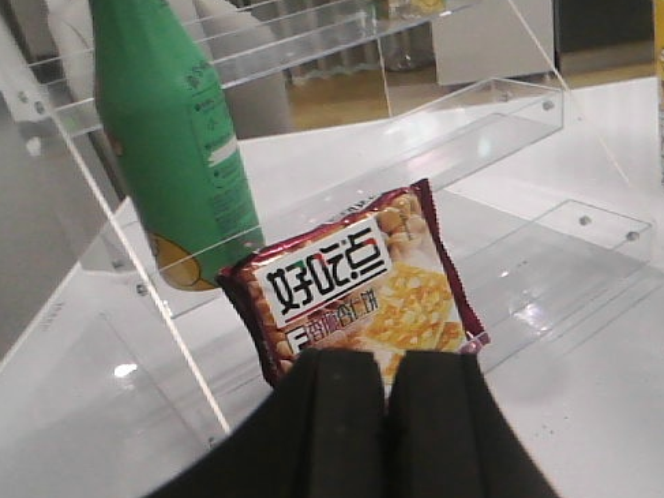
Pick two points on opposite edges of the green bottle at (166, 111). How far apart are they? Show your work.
Physical size ≈ 6.4 cm
Edges: (105, 130), (222, 95)
Size in pixels = sqrt((222 - 105)^2 + (130 - 95)^2) = 122 px
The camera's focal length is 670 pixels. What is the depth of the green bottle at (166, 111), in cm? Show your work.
Depth = focal length * physical size / size in pixels = 670 * 6.4 / 122 = 35.1 cm
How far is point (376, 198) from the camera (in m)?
0.407
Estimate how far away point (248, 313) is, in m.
0.359
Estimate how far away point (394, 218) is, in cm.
39.9
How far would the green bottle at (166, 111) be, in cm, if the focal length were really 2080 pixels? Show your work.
Depth = focal length * physical size / size in pixels = 2080 * 6.4 / 122 = 109.1 cm
